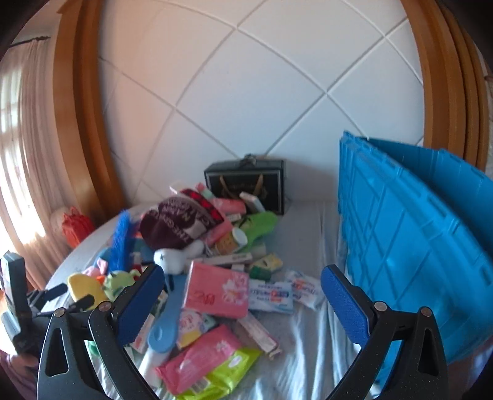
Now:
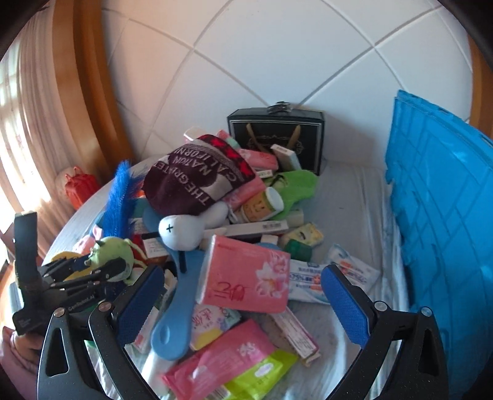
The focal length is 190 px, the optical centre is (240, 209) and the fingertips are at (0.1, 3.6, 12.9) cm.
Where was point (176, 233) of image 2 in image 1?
[167, 261]
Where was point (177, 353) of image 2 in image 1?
[167, 346]
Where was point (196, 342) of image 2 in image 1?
[182, 340]
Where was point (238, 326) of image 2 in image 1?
[214, 329]
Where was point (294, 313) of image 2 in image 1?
[258, 319]
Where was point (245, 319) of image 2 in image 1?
[219, 324]
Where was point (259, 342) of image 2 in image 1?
[230, 340]
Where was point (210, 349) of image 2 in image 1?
[192, 347]
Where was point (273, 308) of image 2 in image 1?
[237, 312]
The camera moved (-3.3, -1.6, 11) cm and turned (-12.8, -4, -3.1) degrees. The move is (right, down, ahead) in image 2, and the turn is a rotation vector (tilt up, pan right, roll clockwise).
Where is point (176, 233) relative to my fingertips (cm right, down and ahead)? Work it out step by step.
In image 1: (167, 261)
Lens distortion: too large to triangulate
Depth ≈ 26.0 cm
Right of the camera ≈ -9.2 cm
Down from the camera ≈ 3.4 cm
From the fingertips = (right, down, depth) - fingertips = (-9.2, 3.4, 26.0) - (0.1, 3.6, 12.9) = (-9.3, -0.2, 13.1) cm
If I closed now, would that point be between the fingertips? no
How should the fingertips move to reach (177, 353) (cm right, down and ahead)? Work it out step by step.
In image 1: (167, 346)
Lens distortion: large, but it has little effect on this depth
With the camera's turn undone = (167, 346) rotated by (12.8, 4, 3.1) degrees = (184, 284)
Disparity in y = 284 - 353 = -69 px
Pixels from centre = 284 - 209 = 75 px
Depth = (focal length · move down - pixels from centre · move ahead) / disparity = (190 · (-1.6) - 75 · 11) / (-69) = (-304 - 825) / (-69) = -1129 / (-69) = 16.4 cm
Right of the camera ≈ -7.4 cm
Down from the camera ≈ 16.7 cm
From the fingertips = (right, down, depth) - fingertips = (-7.4, 16.7, 16.4) - (0.1, 3.6, 12.9) = (-7.5, 13.1, 3.5) cm
If I closed now, would that point be between the fingertips? no
